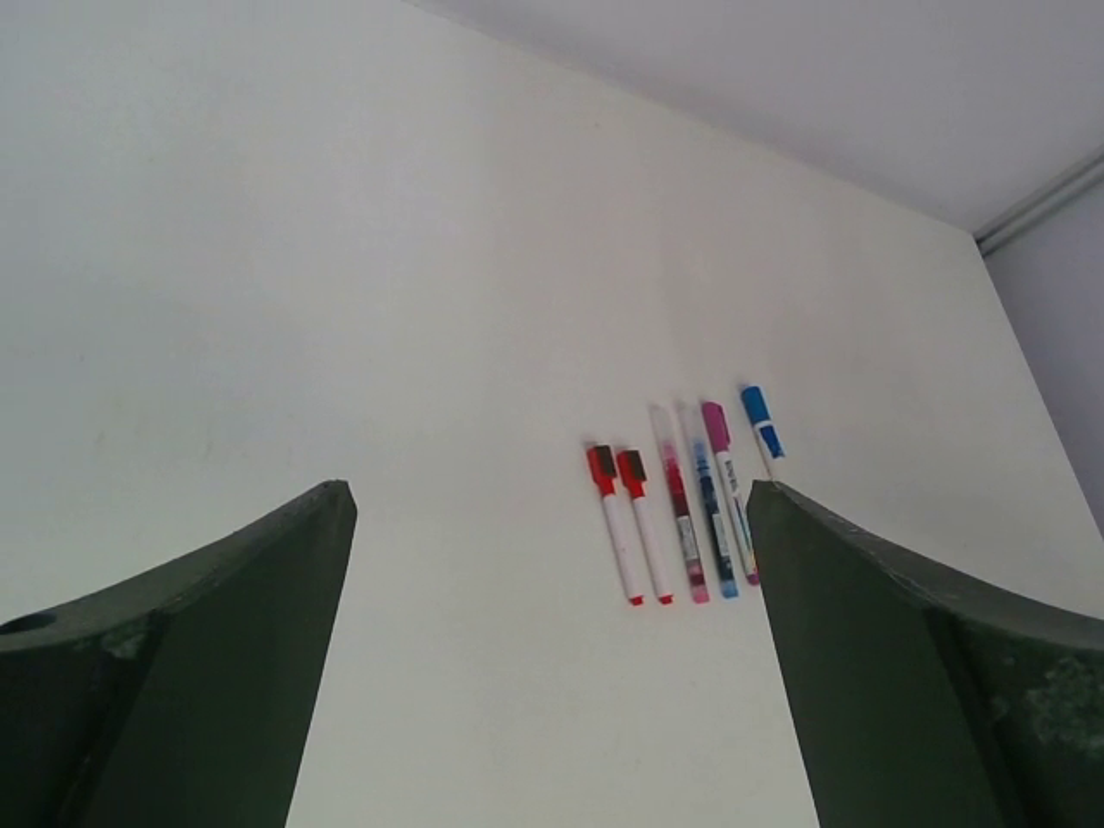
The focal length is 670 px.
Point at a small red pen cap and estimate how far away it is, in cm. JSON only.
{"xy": [599, 456], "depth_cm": 44.9}
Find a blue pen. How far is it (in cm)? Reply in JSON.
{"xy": [692, 423], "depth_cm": 51.3}
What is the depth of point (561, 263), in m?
0.526
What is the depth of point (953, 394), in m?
0.694
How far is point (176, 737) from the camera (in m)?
0.081
